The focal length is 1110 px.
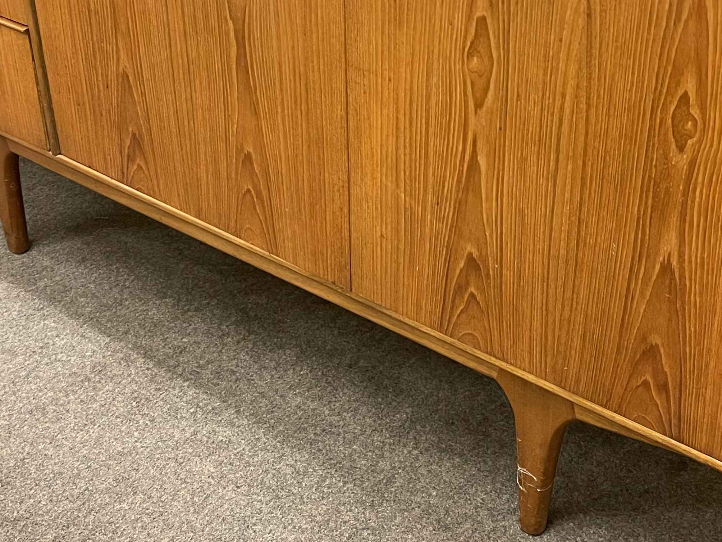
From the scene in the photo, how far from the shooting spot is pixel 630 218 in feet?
3.45

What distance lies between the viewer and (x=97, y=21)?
4.82ft

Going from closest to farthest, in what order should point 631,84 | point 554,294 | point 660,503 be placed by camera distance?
point 631,84, point 554,294, point 660,503

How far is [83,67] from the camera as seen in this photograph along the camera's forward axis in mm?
1537

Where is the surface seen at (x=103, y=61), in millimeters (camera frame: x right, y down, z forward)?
(-351, -286, 1501)

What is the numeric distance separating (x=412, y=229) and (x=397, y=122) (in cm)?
13

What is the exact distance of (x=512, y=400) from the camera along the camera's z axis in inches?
51.3

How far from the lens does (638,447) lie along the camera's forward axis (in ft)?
5.04

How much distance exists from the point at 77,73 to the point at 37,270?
0.47 meters

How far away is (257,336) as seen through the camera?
174 cm

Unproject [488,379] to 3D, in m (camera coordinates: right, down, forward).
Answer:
(0.19, 0.16, 1.65)

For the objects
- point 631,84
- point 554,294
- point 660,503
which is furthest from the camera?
point 660,503

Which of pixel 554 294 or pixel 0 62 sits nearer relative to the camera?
pixel 554 294

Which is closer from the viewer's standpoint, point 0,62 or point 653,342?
point 653,342

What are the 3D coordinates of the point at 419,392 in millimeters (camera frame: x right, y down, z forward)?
(86, 175, 1626)

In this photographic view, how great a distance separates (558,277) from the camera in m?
1.15

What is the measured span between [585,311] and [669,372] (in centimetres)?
10

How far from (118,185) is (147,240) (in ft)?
1.17

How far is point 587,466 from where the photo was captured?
1500mm

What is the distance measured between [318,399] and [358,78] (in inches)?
22.6

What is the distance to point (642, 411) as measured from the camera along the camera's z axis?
116 centimetres

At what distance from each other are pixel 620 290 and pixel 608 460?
0.48 m

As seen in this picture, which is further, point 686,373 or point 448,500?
point 448,500
